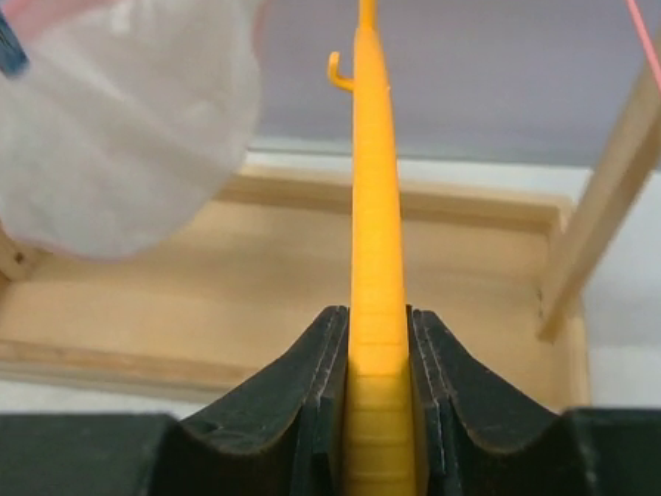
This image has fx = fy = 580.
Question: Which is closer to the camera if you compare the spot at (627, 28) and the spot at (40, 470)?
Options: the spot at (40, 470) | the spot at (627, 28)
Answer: the spot at (40, 470)

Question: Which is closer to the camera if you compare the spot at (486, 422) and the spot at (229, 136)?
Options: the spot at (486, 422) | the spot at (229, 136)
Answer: the spot at (486, 422)

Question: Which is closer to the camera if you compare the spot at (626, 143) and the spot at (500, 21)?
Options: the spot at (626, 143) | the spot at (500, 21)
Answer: the spot at (626, 143)

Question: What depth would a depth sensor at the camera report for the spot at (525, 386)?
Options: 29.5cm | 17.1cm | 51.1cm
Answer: 51.1cm

